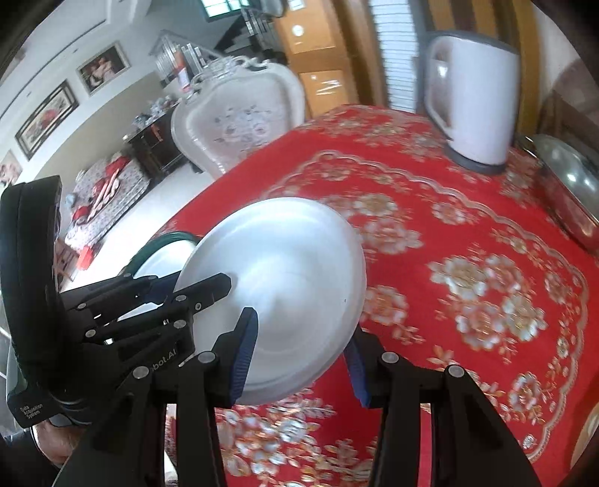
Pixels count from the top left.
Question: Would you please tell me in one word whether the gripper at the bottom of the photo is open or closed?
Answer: Open

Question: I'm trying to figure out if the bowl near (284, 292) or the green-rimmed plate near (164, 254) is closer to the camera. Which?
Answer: the bowl

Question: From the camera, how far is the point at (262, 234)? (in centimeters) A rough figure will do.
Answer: about 17 centimetres

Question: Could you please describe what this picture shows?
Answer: Black gripper fingers are around a white bowl above a table with a red floral tablecloth, with a white kettle, a lidded pot and an ornate white chair nearby.

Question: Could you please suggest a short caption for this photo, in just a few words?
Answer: Grippers and a white bowl over a red floral tablecloth

